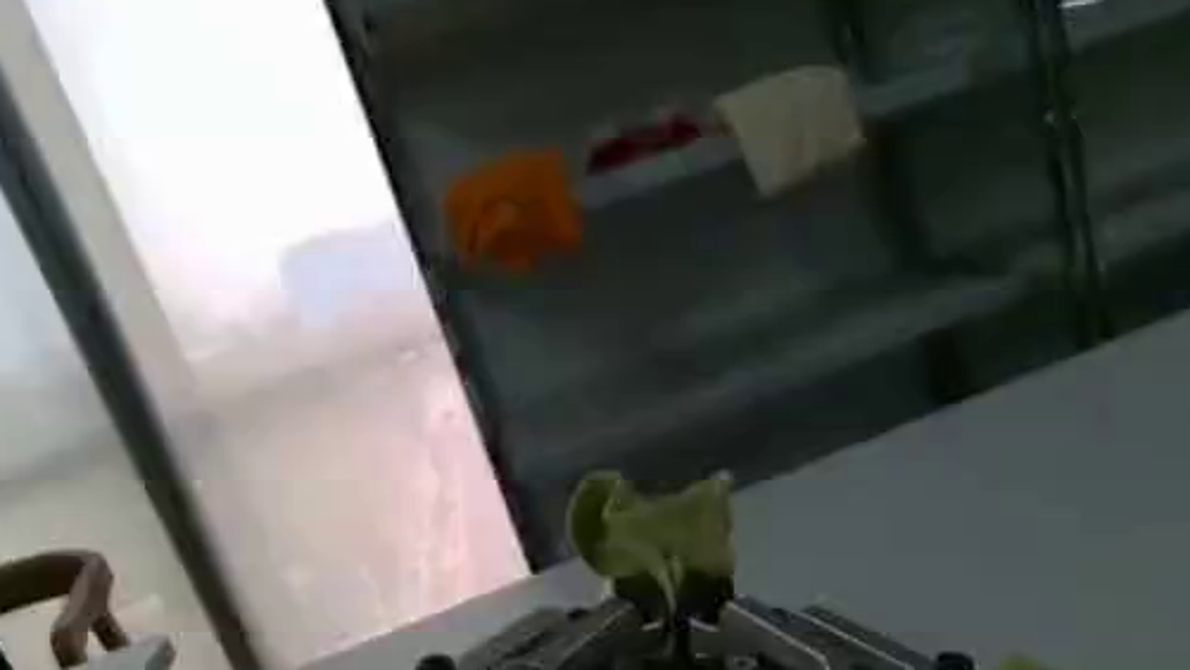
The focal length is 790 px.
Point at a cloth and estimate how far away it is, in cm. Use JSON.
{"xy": [792, 115], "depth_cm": 118.3}
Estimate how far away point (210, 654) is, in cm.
174.3
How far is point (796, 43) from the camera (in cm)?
156.9
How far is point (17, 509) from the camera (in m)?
1.627
